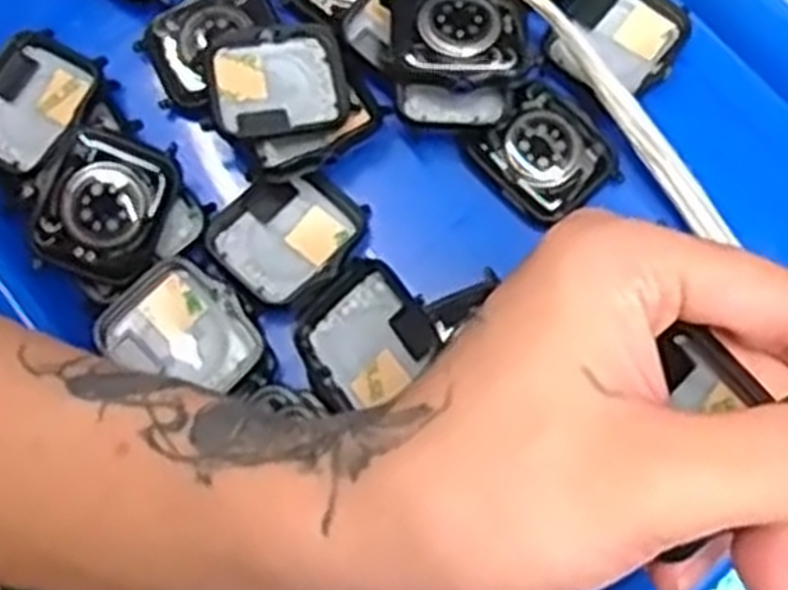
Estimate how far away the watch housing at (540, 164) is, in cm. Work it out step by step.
Edges: (503, 112), (587, 202)
Physical span ≈ 3.9 cm
Span in pixels = √((587 − 503)² + (202 − 112)²) = 123 px
Focal length ≈ 1070 px
Distance = focal length × physical span / span in pixels = 1070 × 3.9 / 123 = 33.9 cm
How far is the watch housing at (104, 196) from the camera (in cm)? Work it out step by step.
Edges: (127, 136), (74, 275)
Physical span ≈ 4.5 cm
Span in pixels = √((127 − 74)² + (275 − 136)²) = 149 px
Distance = focal length × physical span / span in pixels = 1070 × 4.5 / 149 = 32.3 cm
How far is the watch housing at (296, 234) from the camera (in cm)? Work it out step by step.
Edges: (232, 280), (338, 191)
Physical span ≈ 4.3 cm
Span in pixels = √((338 − 232)² + (280 − 191)²) = 138 px
Distance = focal length × physical span / span in pixels = 1070 × 4.3 / 138 = 33.3 cm
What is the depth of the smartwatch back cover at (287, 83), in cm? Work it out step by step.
Edges: (207, 85), (349, 86)
Physical span ≈ 4.5 cm
Span in pixels = √((349 − 207)² + (86 − 85)²) = 142 px
Distance = focal length × physical span / span in pixels = 1070 × 4.5 / 142 = 33.9 cm
